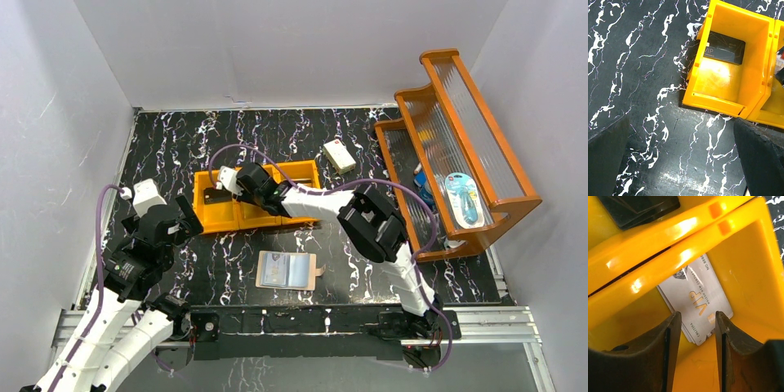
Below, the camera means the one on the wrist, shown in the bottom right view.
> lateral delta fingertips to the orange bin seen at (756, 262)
right by 4.3 cm
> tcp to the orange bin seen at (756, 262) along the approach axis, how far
1.4 cm
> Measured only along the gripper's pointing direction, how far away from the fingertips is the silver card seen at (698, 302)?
2.5 cm
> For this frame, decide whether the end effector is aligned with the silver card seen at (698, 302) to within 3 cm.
yes
